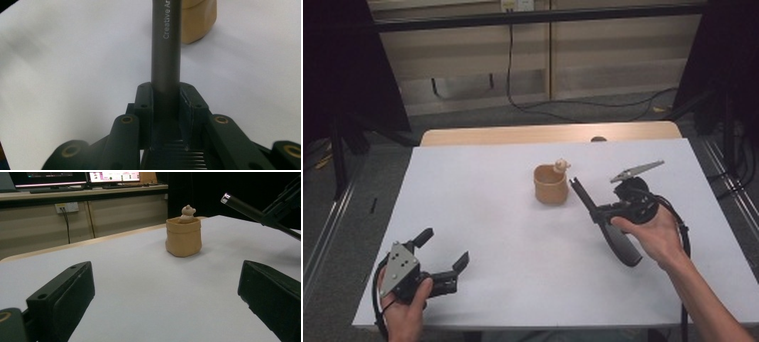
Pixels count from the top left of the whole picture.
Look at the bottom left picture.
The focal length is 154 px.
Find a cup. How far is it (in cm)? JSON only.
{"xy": [184, 235], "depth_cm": 32.1}
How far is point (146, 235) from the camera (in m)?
0.485
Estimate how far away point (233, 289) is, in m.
0.245
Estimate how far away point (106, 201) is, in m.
1.429
